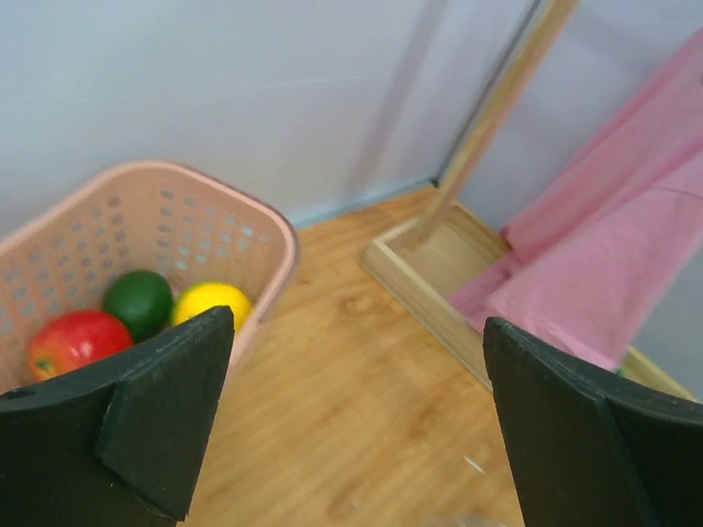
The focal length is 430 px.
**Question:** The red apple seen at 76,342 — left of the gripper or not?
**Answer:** yes

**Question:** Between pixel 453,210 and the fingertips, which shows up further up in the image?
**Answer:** pixel 453,210

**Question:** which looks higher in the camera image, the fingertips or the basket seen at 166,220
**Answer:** the basket seen at 166,220

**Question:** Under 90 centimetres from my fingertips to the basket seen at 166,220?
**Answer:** yes

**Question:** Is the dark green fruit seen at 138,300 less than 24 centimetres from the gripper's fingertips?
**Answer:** no

